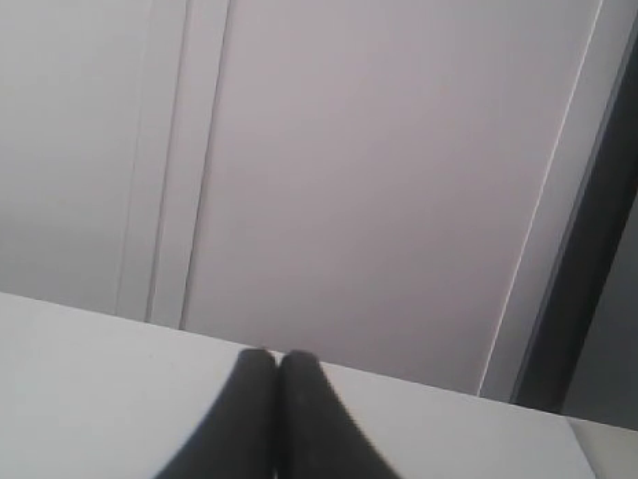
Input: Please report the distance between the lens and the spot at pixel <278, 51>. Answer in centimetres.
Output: 108.4 cm.
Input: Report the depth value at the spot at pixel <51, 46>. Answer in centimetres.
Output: 111.3 cm.
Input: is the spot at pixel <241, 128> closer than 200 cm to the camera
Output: Yes.
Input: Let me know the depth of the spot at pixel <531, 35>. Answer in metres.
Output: 1.044 m.
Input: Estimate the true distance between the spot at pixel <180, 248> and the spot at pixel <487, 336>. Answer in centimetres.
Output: 55.0 cm.
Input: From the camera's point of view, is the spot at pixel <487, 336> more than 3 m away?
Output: No.
